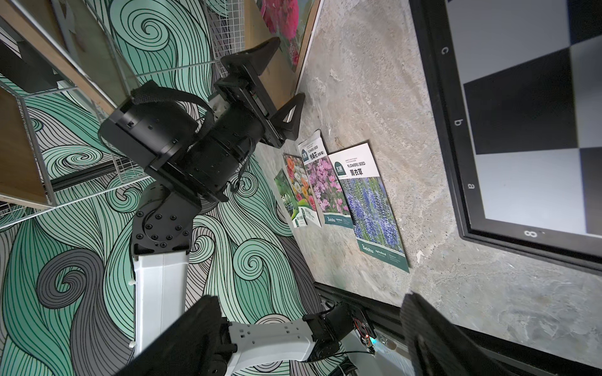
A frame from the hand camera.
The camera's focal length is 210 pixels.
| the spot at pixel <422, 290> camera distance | 11.1 inches |
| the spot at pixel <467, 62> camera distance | 4.5 inches |
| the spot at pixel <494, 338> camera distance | 8.5 inches |
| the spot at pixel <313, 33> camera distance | 10.3 inches |
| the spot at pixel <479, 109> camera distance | 4.6 inches |
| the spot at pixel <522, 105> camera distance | 4.0 inches |
